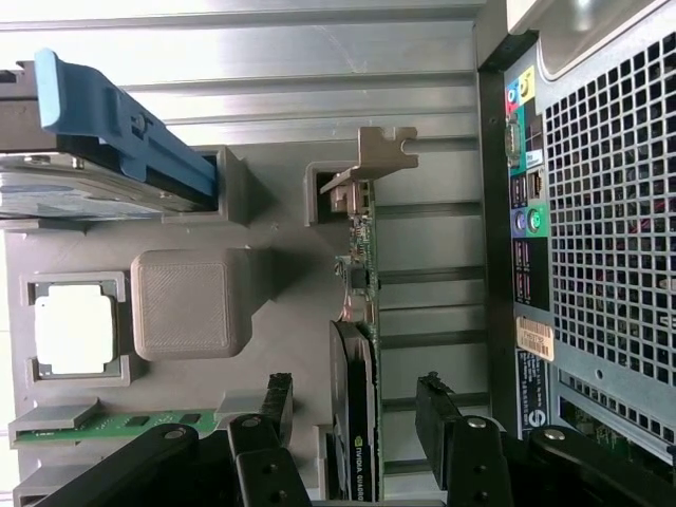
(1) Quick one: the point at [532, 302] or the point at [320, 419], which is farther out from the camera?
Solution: point at [320, 419]
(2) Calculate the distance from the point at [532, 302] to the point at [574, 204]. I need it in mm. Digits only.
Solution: 61
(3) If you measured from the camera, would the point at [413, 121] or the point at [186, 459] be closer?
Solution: point at [186, 459]
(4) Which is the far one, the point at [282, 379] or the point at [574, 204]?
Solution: point at [574, 204]
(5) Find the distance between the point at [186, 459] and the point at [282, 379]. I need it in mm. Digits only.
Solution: 55
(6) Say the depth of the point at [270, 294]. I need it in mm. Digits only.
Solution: 243
